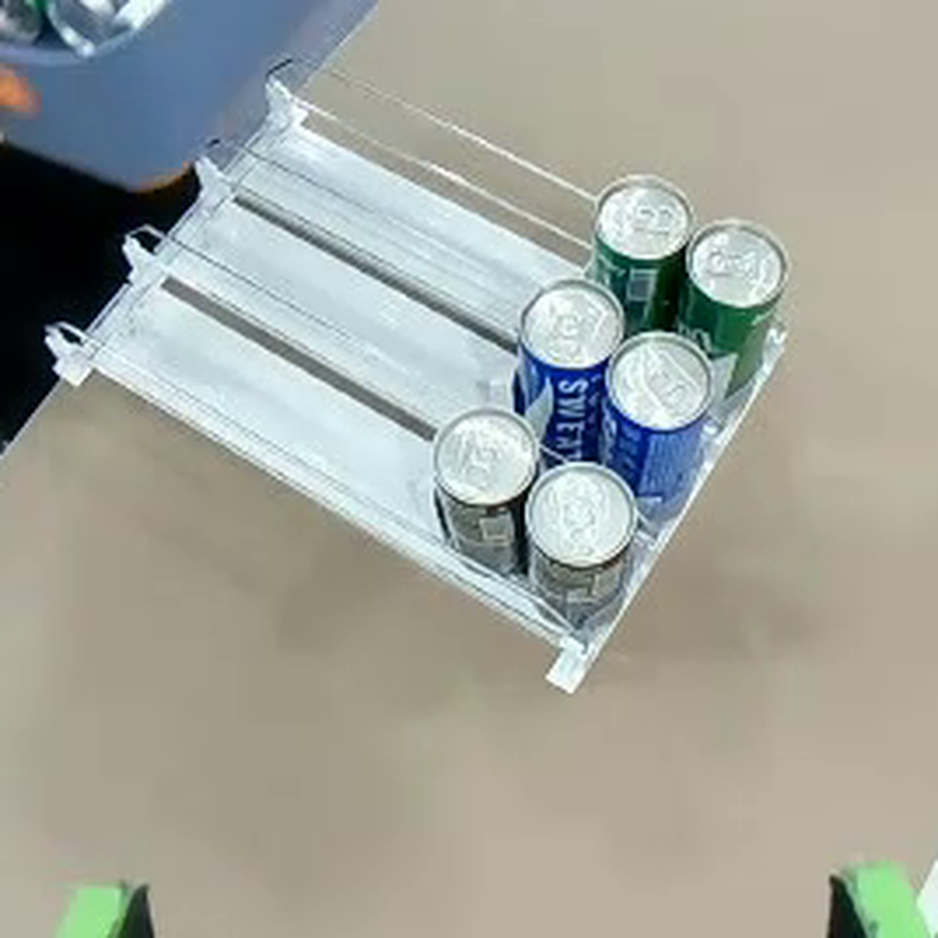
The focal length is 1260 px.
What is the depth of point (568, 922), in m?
0.639
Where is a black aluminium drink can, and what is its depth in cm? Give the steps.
Position in the image: (484, 446)
Edges: (435, 491), (526, 491)
Span in pixels = 526 - 435 = 91 px
Actual span ~ 4.3 cm
Distance = focal length * actual span / span in pixels = 1260 * 4.3 / 91 = 59.5 cm
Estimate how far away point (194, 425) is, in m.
0.746
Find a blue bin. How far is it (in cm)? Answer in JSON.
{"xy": [127, 110], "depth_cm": 53.6}
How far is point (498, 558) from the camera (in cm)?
65.6
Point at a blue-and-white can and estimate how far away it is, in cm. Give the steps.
Position in the image: (656, 376)
Edges: (608, 419), (704, 435)
Span in pixels = sqrt((704 - 608)**2 + (435 - 419)**2) = 97 px
Actual span ~ 4.8 cm
Distance = focal length * actual span / span in pixels = 1260 * 4.8 / 97 = 62.4 cm
